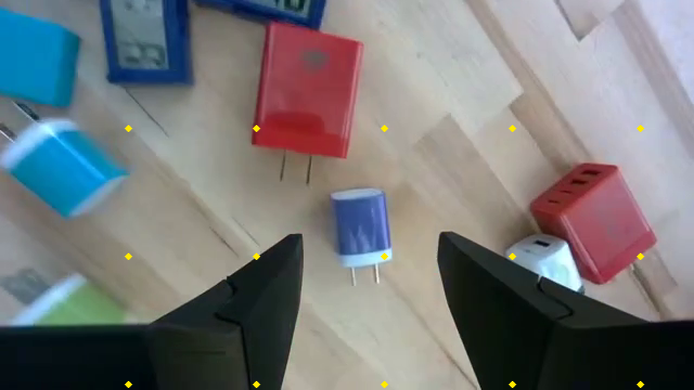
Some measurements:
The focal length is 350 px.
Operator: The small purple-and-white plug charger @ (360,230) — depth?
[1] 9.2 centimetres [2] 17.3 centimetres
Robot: 2
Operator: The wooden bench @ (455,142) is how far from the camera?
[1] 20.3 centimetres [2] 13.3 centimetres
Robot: 1
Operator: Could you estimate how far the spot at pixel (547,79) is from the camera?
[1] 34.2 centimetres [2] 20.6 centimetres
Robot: 2
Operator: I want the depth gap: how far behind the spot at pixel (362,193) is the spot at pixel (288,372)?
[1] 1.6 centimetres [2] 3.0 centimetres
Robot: 2
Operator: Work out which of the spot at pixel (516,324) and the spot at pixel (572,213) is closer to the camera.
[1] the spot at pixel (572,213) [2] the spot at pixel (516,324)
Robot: 2
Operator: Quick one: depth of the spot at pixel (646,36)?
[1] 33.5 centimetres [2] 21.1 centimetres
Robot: 2
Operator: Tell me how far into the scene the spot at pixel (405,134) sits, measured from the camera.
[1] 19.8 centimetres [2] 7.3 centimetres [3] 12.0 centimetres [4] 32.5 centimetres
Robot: 1
